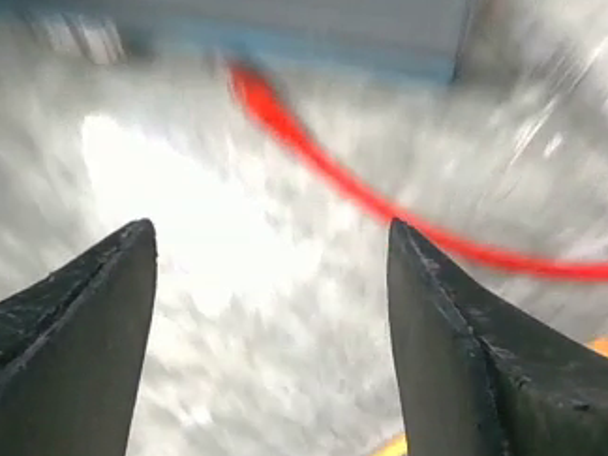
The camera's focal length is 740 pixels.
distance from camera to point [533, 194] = 25.4 cm.
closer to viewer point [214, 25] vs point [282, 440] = Point [214, 25].
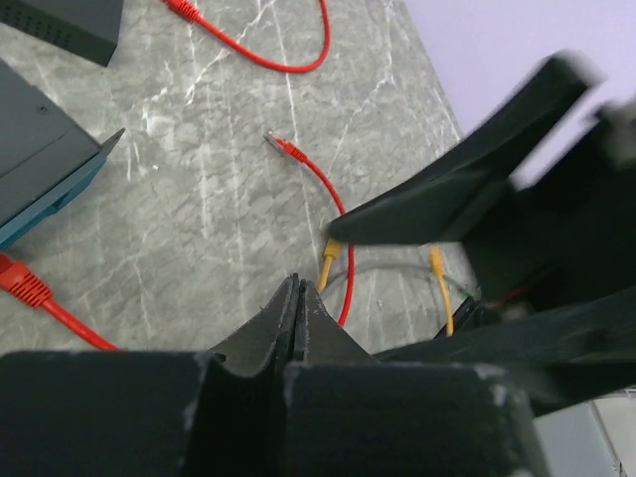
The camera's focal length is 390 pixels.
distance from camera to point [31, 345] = 19.5 cm.
